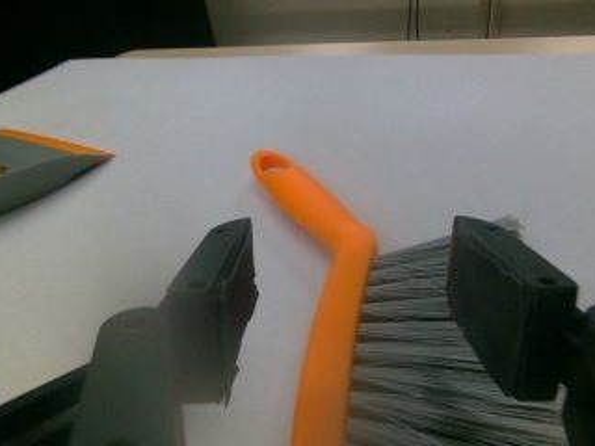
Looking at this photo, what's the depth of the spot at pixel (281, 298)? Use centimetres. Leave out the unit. 17
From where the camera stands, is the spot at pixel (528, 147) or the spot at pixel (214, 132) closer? spot at pixel (528, 147)
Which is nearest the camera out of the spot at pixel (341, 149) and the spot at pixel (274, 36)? spot at pixel (341, 149)
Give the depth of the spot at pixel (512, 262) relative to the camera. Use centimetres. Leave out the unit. 7
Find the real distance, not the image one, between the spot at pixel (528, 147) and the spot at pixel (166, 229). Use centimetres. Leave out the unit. 21
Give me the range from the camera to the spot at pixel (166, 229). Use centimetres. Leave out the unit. 23
